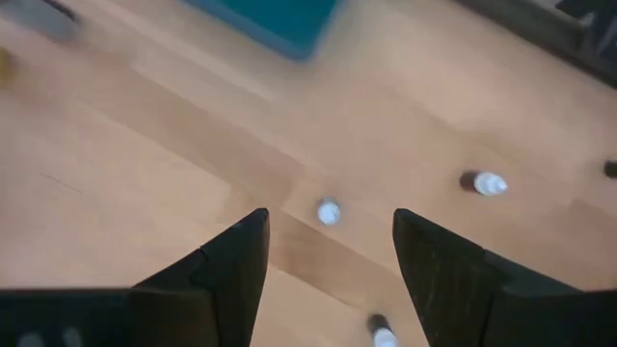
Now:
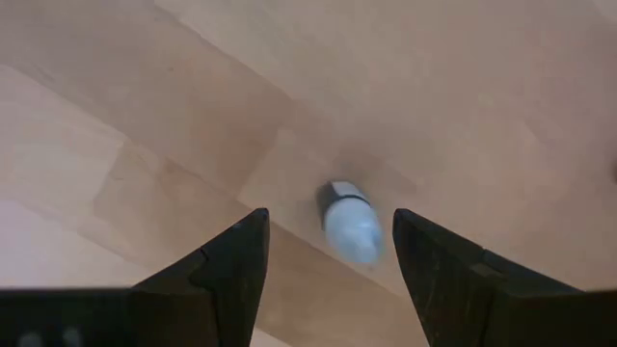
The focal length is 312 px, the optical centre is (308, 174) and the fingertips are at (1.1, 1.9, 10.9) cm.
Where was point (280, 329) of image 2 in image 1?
[308, 277]
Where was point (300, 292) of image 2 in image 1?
[314, 256]
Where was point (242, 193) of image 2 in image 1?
[283, 207]
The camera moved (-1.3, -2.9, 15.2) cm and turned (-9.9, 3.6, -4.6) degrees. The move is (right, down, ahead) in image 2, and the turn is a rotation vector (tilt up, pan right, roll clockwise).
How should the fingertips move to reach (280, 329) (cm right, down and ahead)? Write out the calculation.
Match in image 1: (308, 277)
Lens distortion: small
With the camera's turn undone = (308, 277) rotated by (9.9, -3.6, 4.6) degrees = (283, 219)
Disparity in y = 219 - 329 = -110 px
Pixels from centre = 219 - 174 = 45 px
Depth = (focal length * move down - pixels from centre * move ahead) / disparity = (312 * (-2.9) - 45 * 15.2) / (-110) = (-904.8 - 684) / (-110) = -1588.8 / (-110) = 14.4 cm
Right of the camera = (x - centre x) * depth / focal length = (280 - 308) * 14.4 / 312 = -1.3 cm
Down from the camera = (y - centre y) * depth / focal length = (329 - 174) * 14.4 / 312 = 7.2 cm
From the fingertips = (right, down, depth) - fingertips = (-1.3, 7.2, 14.4) - (1.1, 1.9, 10.9) = (-2.4, 5.3, 3.5) cm
Would closing now pinch that exact spot? no
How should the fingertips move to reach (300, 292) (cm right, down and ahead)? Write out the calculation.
Match in image 1: (314, 256)
Lens distortion: small
With the camera's turn undone = (314, 256) rotated by (9.9, -3.6, 4.6) degrees = (290, 200)
Disparity in y = 200 - 292 = -92 px
Pixels from centre = 200 - 174 = 26 px
Depth = (focal length * move down - pixels from centre * move ahead) / disparity = (312 * (-2.9) - 26 * 15.2) / (-92) = (-904.8 - 395.2) / (-92) = -1300 / (-92) = 14.1 cm
Right of the camera = (x - centre x) * depth / focal length = (300 - 308) * 14.1 / 312 = -0.4 cm
Down from the camera = (y - centre y) * depth / focal length = (292 - 174) * 14.1 / 312 = 5.3 cm
From the fingertips = (right, down, depth) - fingertips = (-0.4, 5.3, 14.1) - (1.1, 1.9, 10.9) = (-1.5, 3.4, 3.2) cm
Would closing now pinch that exact spot? no
